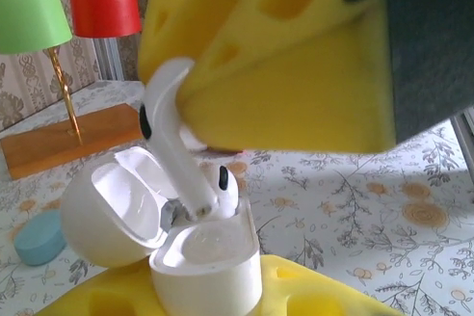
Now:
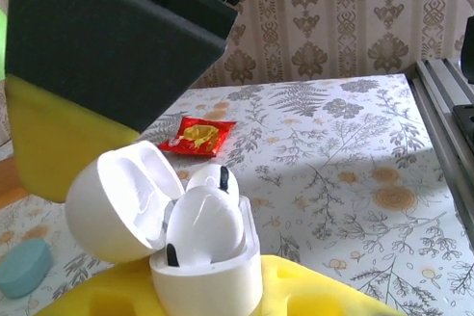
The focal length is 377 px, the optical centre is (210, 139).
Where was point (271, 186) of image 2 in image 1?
[296, 188]
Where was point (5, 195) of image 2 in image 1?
[29, 164]
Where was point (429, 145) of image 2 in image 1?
[463, 167]
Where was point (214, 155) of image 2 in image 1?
[241, 151]
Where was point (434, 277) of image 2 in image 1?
[463, 300]
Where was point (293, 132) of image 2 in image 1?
hidden
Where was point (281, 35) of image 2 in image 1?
hidden
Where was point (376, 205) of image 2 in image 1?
[405, 220]
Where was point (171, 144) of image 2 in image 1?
hidden
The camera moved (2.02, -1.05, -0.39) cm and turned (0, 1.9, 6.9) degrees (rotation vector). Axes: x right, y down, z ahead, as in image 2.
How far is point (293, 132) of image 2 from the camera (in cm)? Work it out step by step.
In image 1: hidden, so can't triangulate
Depth by eye ≈ 53.2 cm
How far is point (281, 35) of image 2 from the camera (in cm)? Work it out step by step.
In image 1: hidden, so can't triangulate
Depth by eye ≈ 72.4 cm
